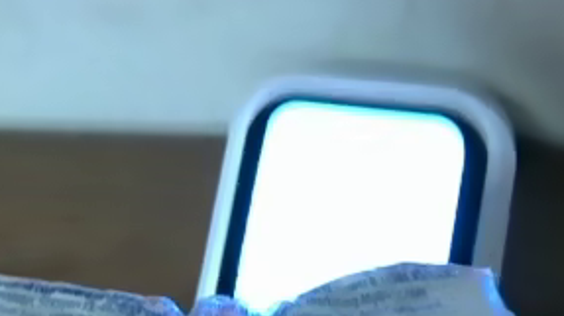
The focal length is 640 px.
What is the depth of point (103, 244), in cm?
29.9
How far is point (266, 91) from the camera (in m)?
0.208
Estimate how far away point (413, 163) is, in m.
0.185
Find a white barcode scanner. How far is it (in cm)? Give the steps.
Location: (370, 163)
Endpoints: (218, 188), (508, 210)
Span in the image = sqrt((508 - 218)^2 + (210 - 188)^2) = 291 px
Real span ≈ 8.3 cm
Depth = focal length * real span / span in the image = 640 * 8.3 / 291 = 18.3 cm
